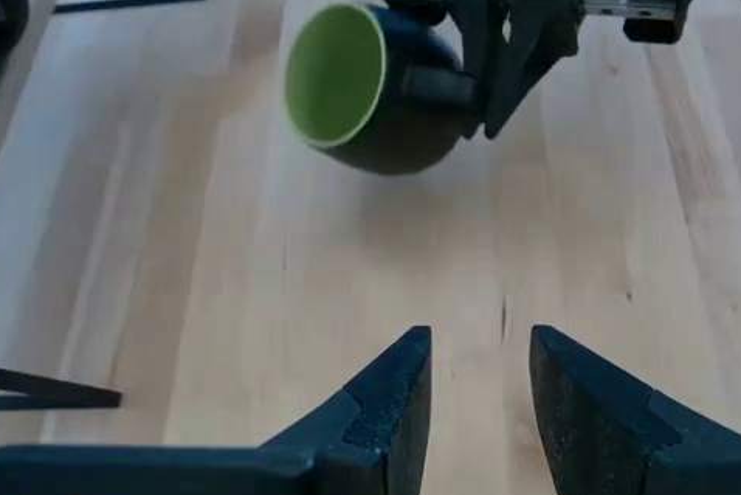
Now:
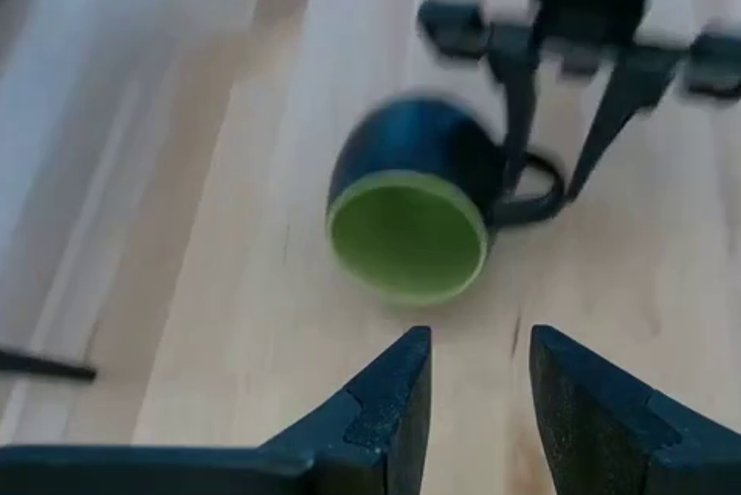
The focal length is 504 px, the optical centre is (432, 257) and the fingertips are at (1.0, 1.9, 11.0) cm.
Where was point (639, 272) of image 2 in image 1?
[608, 244]
